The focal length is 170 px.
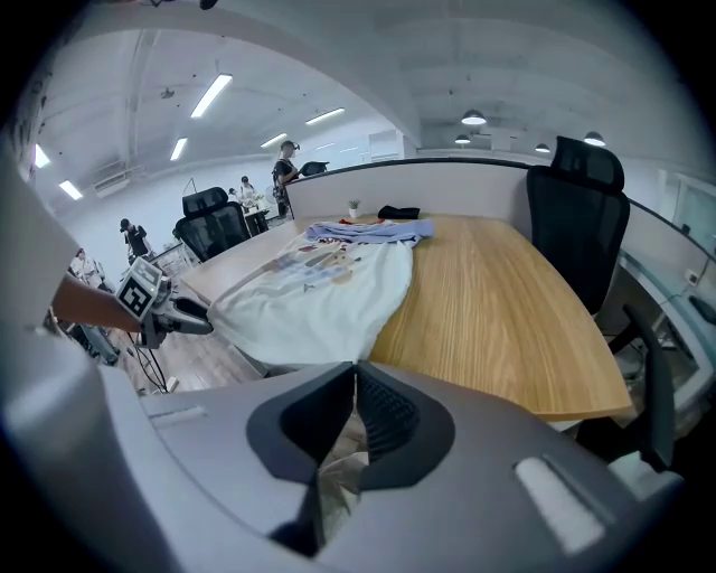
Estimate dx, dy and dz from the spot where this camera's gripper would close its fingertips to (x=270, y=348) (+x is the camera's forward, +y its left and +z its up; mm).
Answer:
(90, 107, -35)

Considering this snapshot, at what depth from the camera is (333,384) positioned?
0.271 feet

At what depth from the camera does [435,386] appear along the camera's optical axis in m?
0.07

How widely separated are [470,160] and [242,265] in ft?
3.17

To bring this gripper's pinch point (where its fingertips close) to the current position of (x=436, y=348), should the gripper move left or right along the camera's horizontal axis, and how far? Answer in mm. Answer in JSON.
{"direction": "right", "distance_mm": 99}

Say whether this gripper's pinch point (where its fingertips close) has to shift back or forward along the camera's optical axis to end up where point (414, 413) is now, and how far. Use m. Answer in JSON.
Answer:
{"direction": "back", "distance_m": 0.048}

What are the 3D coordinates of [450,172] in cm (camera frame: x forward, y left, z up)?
(60.7, -39.6, 46.4)

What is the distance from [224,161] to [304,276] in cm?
645.3

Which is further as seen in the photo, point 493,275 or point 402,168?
point 402,168

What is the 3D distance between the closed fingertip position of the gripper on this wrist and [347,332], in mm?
102

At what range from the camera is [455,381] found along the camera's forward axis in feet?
0.47

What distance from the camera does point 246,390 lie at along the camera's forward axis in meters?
0.06

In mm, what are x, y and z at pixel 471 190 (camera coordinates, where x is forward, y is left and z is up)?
(605, -491, 389)

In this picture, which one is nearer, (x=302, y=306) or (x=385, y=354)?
(x=385, y=354)

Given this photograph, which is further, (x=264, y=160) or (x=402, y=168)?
(x=264, y=160)

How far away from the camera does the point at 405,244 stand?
1.418ft

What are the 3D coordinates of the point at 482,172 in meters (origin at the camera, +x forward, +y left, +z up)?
(0.545, -0.522, 0.452)

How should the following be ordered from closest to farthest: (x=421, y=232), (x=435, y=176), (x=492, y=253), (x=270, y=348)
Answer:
(x=270, y=348) → (x=492, y=253) → (x=421, y=232) → (x=435, y=176)

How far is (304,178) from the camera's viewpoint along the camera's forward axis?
91.5cm

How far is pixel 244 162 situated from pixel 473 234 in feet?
22.29

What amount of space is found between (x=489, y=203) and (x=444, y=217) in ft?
0.72

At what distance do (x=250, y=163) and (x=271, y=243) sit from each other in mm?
6331

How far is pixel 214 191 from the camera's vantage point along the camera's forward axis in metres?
0.95

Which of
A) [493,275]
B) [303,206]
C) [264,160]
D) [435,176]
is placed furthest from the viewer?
[264,160]

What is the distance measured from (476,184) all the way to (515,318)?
2.201 ft

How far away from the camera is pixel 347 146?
4374mm

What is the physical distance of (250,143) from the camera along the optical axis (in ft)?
13.73
